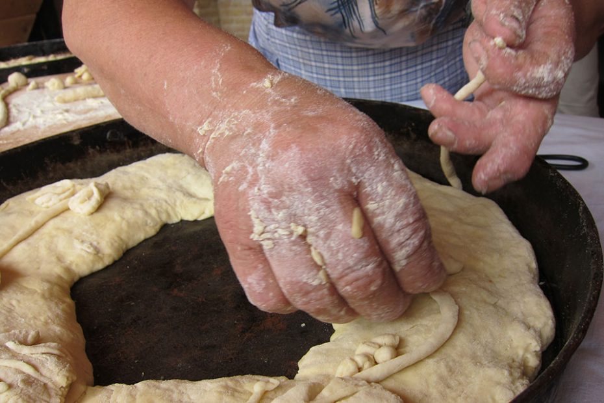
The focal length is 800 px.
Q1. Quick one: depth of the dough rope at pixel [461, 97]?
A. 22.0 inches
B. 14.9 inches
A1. A.

